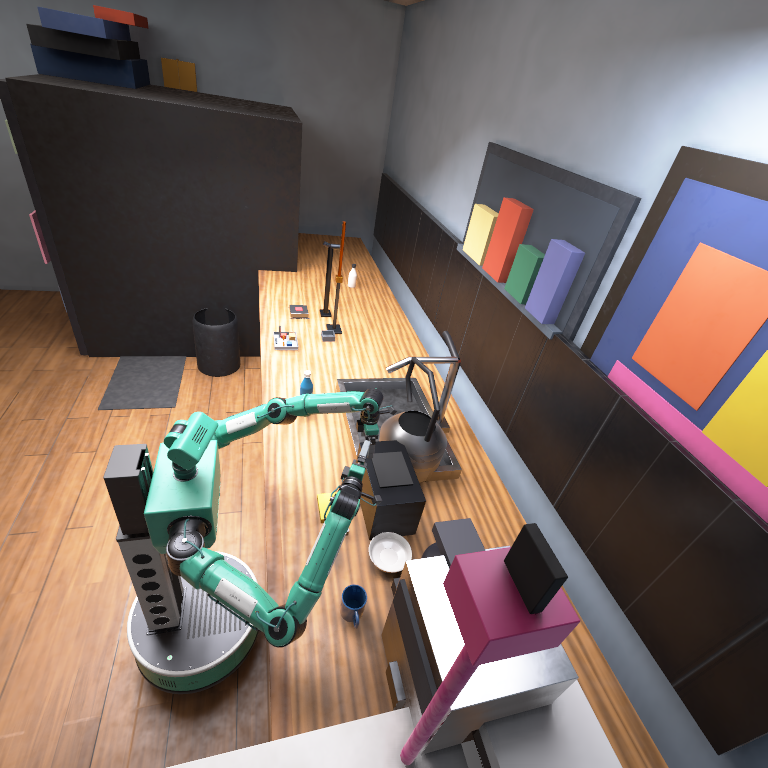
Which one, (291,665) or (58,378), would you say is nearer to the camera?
(291,665)

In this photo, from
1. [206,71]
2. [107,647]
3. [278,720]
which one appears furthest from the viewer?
[206,71]

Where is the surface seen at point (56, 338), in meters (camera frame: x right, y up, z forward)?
(-3.042, 0.423, 3.929)

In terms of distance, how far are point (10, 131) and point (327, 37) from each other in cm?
267.3

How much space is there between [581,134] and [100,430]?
11.541ft

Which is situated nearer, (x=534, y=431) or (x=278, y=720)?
(x=278, y=720)

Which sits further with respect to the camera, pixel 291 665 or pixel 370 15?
pixel 370 15

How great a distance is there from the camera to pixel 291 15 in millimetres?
3707

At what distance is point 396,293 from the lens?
4.291 metres

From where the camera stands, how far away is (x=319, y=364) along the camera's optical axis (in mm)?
2663

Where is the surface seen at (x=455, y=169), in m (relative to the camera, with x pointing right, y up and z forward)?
(0.502, 1.507, 2.972)

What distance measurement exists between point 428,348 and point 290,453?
71.24 inches

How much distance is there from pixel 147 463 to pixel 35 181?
108.69 inches

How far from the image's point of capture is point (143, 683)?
6.405 feet

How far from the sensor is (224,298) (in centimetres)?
375.6

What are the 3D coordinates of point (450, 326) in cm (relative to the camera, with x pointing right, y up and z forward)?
(46.2, 40.0, 294.1)

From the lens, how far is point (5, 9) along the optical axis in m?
3.291

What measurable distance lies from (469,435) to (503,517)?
0.534 m

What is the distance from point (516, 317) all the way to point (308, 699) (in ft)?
5.991

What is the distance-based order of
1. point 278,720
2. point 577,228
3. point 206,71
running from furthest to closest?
point 206,71 > point 577,228 > point 278,720

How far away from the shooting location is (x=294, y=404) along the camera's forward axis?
155.3 cm

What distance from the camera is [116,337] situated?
3.735 m

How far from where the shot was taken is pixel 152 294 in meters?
3.586
